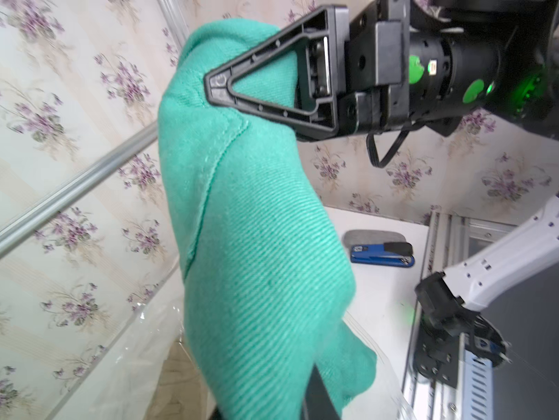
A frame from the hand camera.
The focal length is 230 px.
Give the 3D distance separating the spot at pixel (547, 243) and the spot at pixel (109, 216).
88.4 centimetres
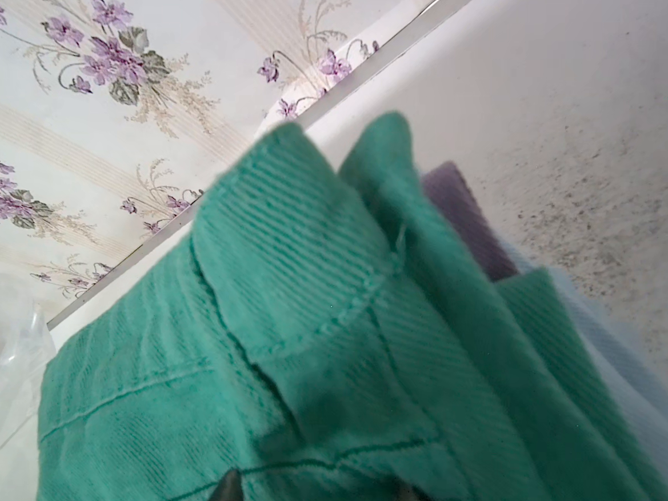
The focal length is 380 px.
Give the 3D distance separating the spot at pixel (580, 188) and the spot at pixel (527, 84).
6.5 centimetres
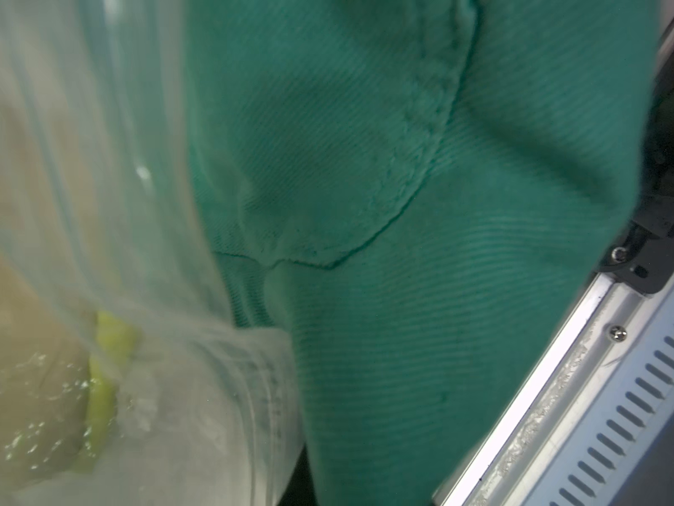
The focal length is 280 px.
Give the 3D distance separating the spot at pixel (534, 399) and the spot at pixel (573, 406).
2.5 centimetres
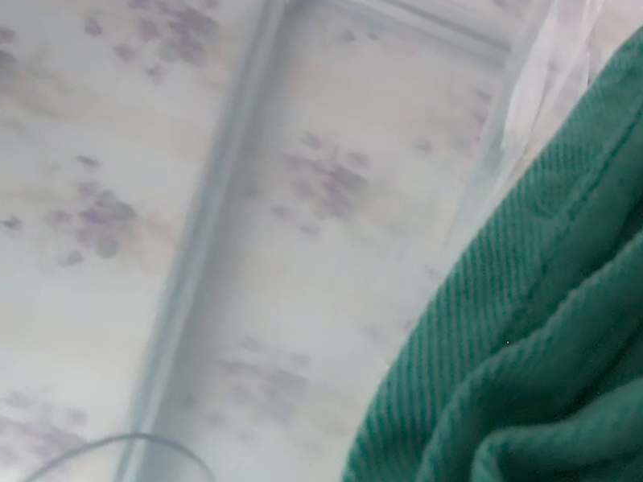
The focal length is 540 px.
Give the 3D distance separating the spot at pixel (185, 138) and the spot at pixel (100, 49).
12.2 centimetres
